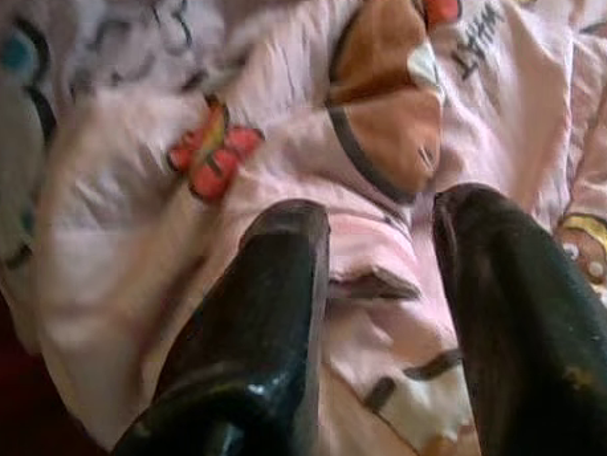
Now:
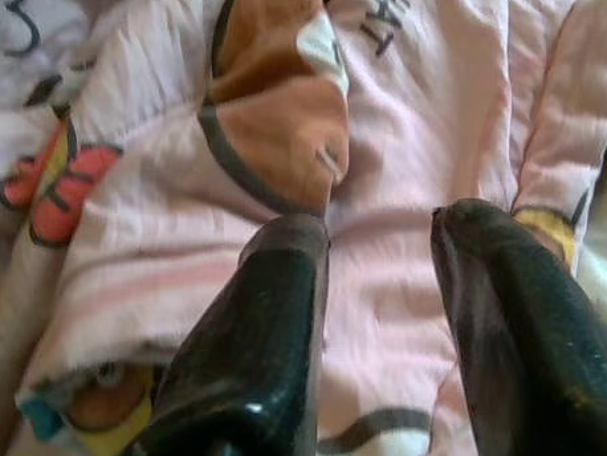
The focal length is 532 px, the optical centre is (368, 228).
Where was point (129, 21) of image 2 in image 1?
[275, 34]
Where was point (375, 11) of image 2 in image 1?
[465, 43]
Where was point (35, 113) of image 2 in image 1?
[190, 98]
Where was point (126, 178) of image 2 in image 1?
[272, 153]
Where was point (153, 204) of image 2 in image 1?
[288, 176]
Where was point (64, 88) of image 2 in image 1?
[208, 81]
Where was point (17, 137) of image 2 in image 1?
[180, 116]
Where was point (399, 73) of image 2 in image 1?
[479, 95]
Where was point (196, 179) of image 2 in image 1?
[325, 160]
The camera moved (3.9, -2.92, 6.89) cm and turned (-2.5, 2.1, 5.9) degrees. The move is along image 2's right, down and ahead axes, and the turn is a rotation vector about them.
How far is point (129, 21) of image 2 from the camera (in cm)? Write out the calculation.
In image 1: (275, 34)
Lens distortion: small
With the camera's turn undone = (275, 34) rotated by (2.5, -2.1, -5.9) degrees = (232, 18)
Disparity in x = 232 − 129 = 103 px
Pixels from centre = 232 − 368 = -136 px
Depth = (focal length × move right − pixels from centre × move ahead) / disparity = (532 × 3.9 − (-136) × 6.89) / 103 = (2074.8 − (-937.04)) / 103 = 3011.84 / 103 = 29.2 cm
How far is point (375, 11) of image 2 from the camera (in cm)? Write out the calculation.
In image 1: (465, 43)
Lens distortion: small
With the camera's turn undone = (465, 43) rotated by (2.5, -2.1, -5.9) degrees = (426, 10)
Disparity in x = 426 − 375 = 51 px
Pixels from centre = 426 − 368 = 58 px
Depth = (focal length × move right − pixels from centre × move ahead) / disparity = (532 × 3.9 − 58 × 6.89) / 51 = (2074.8 − 399.62) / 51 = 1675.18 / 51 = 32.8 cm
